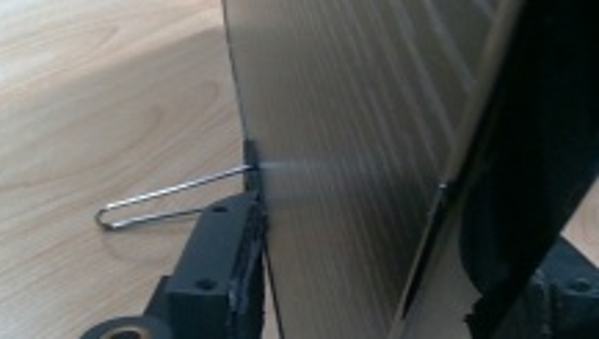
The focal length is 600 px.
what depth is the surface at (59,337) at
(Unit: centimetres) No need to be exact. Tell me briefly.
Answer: The depth is 22 cm.
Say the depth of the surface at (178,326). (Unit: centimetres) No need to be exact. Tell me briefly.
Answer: The camera is 8 cm from the surface at (178,326).
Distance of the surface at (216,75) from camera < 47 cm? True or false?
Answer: True
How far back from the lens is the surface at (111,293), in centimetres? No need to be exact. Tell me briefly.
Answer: Roughly 24 cm.
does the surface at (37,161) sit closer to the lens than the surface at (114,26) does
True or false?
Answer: True
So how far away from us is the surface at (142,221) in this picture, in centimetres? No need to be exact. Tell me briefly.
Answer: Depth: 27 cm.
